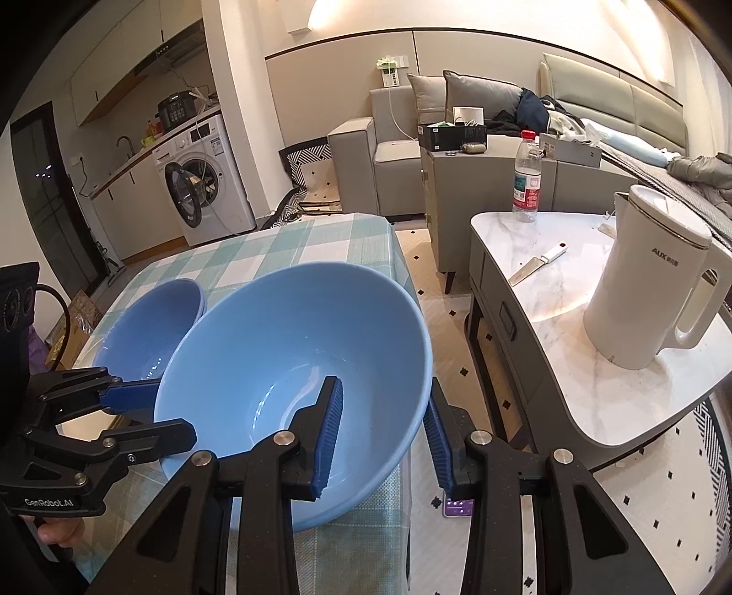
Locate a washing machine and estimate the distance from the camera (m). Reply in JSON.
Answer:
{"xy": [206, 182], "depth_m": 1.381}

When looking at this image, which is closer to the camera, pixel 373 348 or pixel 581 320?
pixel 373 348

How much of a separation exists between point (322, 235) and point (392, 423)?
15.66 inches

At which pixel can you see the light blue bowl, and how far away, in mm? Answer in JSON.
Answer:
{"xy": [293, 357], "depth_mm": 203}

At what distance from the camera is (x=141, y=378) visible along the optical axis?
0.232 meters

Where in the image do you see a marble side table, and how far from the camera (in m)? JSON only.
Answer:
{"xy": [562, 298], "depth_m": 0.400}

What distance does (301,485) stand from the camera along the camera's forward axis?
0.064 meters

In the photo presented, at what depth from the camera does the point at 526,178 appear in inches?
20.62

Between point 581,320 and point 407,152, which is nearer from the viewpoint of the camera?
point 581,320

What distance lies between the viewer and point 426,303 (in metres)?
0.958

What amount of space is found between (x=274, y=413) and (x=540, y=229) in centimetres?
65.9

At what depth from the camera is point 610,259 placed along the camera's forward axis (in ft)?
0.941

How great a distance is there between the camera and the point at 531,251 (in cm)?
50.5

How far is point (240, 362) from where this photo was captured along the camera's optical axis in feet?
0.613

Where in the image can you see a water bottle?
(525, 176)

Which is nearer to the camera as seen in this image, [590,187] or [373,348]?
[373,348]

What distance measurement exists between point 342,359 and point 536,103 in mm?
1619

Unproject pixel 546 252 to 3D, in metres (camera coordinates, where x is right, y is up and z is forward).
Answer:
(0.349, 0.133, 0.498)

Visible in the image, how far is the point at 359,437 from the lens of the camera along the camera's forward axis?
0.502ft

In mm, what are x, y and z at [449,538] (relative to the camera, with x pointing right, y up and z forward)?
(149, -467, 438)

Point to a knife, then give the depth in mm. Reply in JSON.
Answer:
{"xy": [538, 263], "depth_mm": 467}

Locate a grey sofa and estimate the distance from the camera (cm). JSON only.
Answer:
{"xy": [393, 137], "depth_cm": 157.9}

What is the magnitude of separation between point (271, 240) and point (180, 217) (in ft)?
5.511
